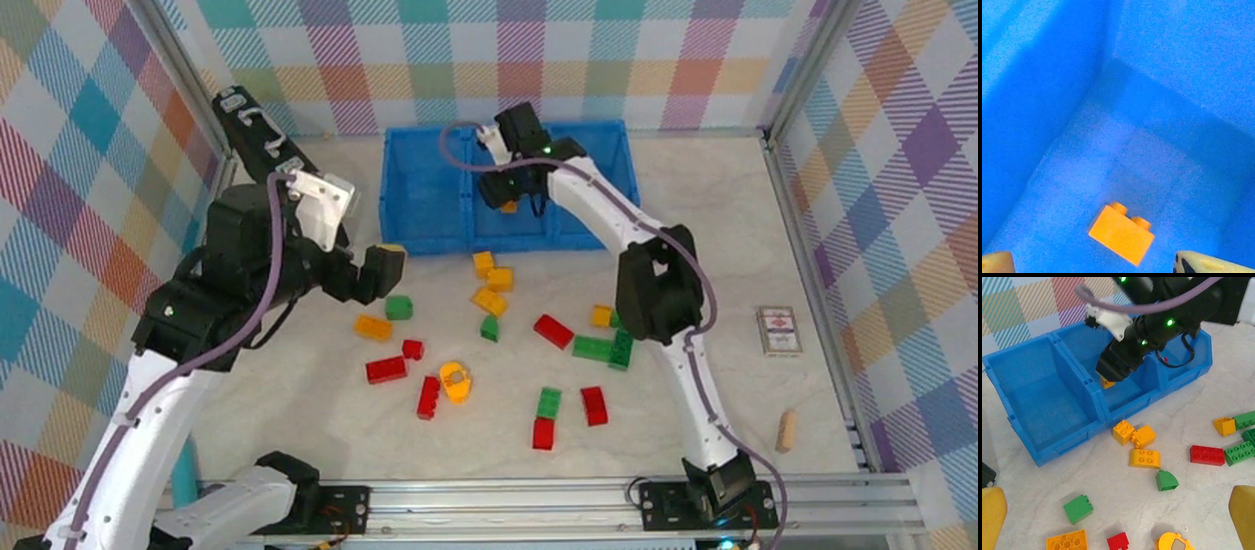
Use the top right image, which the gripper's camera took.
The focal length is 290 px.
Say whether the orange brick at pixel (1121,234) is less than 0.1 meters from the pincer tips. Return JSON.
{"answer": true}

